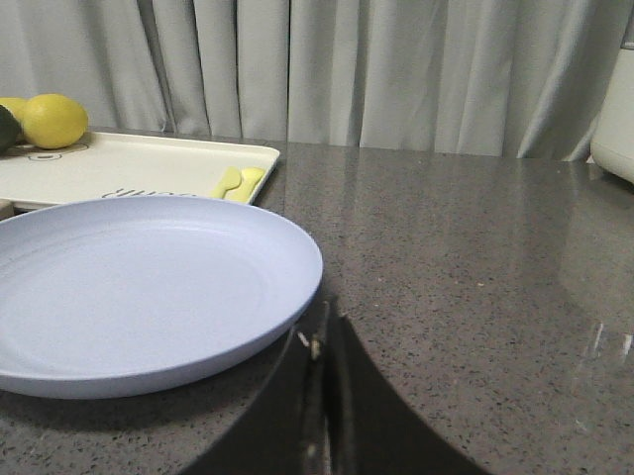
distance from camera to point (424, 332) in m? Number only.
0.296
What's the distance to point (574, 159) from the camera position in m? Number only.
0.737
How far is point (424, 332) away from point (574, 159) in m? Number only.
0.571
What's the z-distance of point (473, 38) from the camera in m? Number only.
0.666
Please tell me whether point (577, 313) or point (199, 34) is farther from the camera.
point (199, 34)
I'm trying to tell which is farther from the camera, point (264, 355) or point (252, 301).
point (252, 301)
